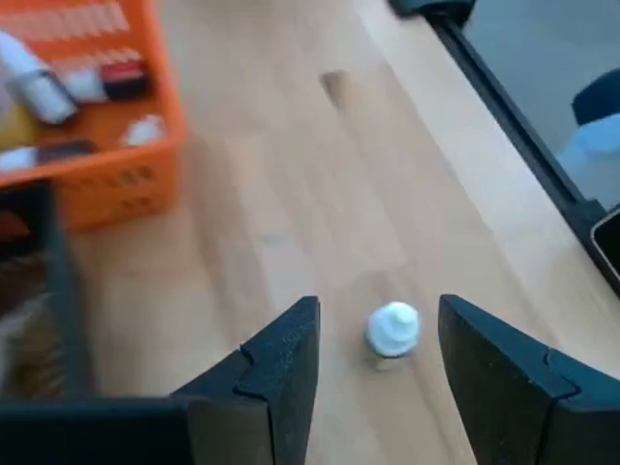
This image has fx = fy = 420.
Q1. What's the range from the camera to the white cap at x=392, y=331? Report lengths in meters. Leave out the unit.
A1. 0.147

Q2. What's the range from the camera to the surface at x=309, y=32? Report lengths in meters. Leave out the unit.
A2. 0.278

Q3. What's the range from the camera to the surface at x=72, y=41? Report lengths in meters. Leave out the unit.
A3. 0.222

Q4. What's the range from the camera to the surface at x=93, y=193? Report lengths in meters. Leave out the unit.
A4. 0.175

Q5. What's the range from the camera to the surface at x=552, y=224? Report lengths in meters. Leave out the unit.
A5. 0.214

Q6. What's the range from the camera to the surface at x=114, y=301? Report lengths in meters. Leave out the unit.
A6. 0.189

